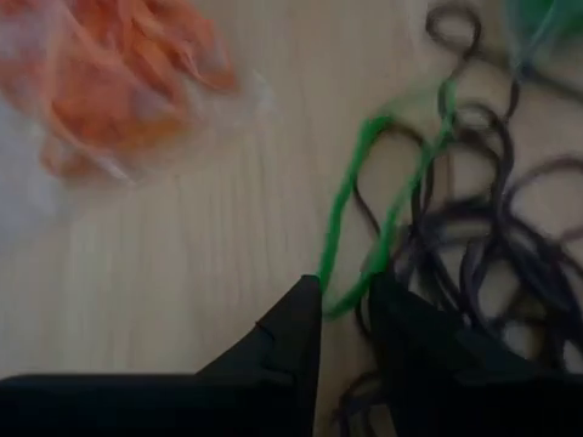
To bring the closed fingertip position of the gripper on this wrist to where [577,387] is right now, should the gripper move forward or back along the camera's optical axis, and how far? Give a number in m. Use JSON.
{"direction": "back", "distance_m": 0.075}

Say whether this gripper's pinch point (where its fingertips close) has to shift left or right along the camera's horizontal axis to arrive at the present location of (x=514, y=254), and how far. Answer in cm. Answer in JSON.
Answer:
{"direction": "right", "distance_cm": 5.0}

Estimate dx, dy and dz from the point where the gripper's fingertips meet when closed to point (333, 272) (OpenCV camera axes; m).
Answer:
(-0.003, -0.004, 0.011)

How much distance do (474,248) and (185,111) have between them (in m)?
0.109

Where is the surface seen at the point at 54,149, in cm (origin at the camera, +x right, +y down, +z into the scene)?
(-8.2, -2.4, 14.0)

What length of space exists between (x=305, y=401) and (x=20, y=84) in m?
0.145

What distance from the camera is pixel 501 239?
115 millimetres

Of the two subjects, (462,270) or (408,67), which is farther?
(408,67)

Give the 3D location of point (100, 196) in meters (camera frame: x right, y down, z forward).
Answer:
(-0.065, -0.008, 0.137)

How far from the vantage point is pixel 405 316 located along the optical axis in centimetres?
7.7

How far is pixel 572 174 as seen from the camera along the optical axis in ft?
0.402

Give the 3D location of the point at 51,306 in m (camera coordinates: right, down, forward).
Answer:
(-0.074, 0.027, 0.125)

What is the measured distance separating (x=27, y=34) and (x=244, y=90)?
0.076m

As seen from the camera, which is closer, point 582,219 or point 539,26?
point 582,219

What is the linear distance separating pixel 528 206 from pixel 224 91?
0.113 m

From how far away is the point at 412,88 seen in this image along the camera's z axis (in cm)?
14.0

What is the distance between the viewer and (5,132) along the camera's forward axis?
0.473 ft

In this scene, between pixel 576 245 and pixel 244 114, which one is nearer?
pixel 576 245

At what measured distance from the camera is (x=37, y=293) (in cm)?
12.7

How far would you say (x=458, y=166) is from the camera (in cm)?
12.7

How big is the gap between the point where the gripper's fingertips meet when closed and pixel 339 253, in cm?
1.6

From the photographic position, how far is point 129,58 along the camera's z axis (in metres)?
0.137

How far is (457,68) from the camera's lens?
0.464 ft

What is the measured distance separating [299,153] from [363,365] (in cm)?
7.1

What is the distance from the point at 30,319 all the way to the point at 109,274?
0.027 metres
